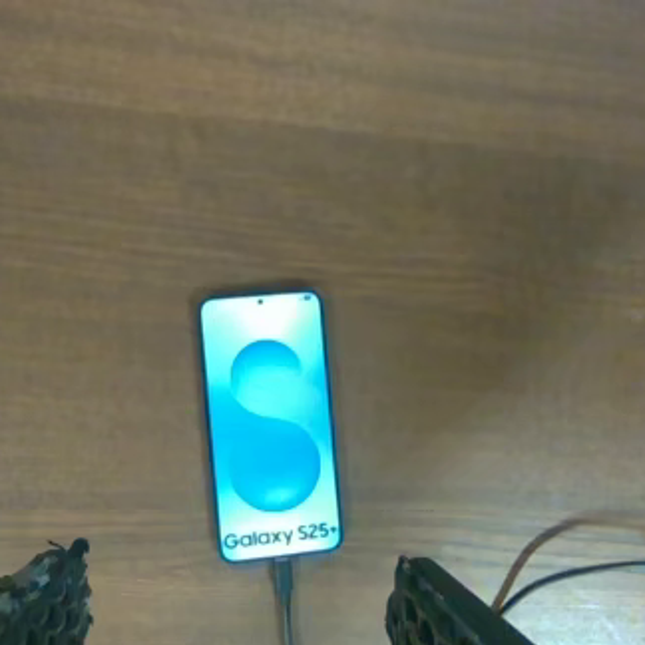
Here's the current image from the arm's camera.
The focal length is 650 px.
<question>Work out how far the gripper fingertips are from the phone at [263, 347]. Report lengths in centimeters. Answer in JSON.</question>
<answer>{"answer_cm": 29.6}</answer>
